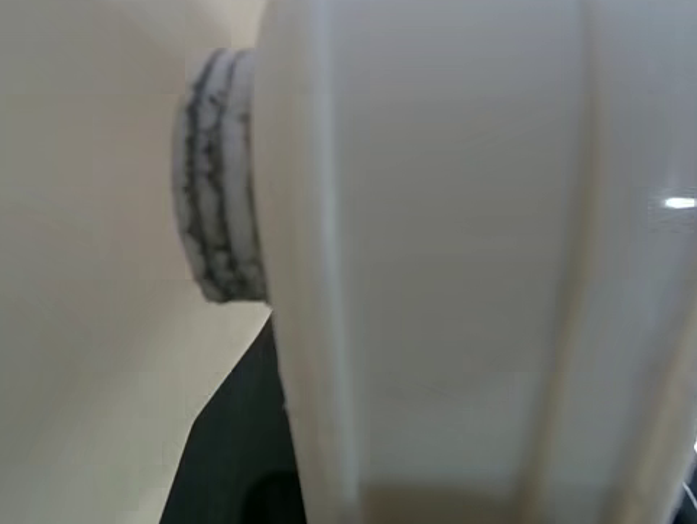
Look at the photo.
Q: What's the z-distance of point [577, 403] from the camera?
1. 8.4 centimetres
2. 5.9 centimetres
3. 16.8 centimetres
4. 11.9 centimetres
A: 2
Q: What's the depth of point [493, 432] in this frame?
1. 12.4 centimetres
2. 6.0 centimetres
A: 2
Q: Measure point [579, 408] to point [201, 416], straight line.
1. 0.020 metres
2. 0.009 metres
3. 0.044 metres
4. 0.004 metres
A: 3
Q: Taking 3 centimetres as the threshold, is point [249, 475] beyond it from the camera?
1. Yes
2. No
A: 1
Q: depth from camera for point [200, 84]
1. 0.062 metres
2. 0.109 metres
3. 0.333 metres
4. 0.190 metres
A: 1
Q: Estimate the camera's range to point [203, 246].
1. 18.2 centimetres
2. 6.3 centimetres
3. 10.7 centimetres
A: 2
